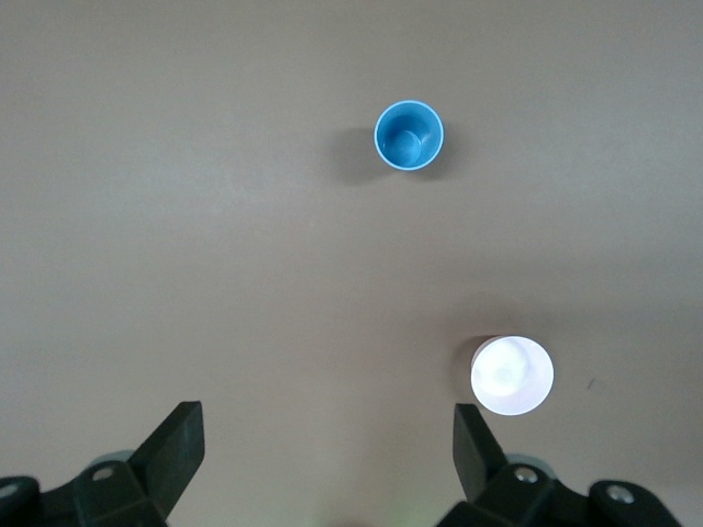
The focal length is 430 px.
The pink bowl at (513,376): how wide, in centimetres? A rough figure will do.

About 12 centimetres

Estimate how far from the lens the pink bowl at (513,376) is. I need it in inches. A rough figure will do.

About 25 inches

